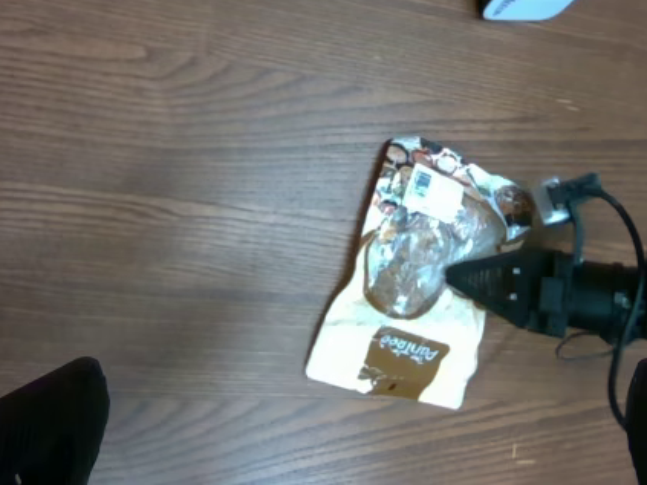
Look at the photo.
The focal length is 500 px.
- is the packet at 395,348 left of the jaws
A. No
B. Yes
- A
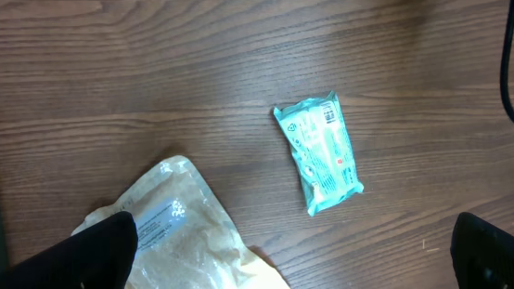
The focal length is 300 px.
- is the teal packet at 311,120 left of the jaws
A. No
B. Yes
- A
